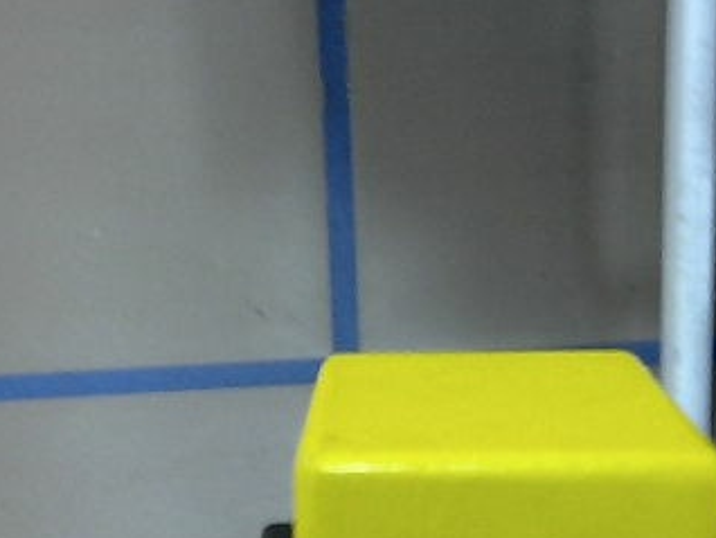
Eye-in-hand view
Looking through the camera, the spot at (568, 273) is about 0.39 m away.
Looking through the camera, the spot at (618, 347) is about 0.39 m away.
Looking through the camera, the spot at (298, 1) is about 0.37 m away.
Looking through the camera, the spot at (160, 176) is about 0.38 m away.
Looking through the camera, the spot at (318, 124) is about 0.38 m away.
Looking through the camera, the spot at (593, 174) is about 0.38 m away.
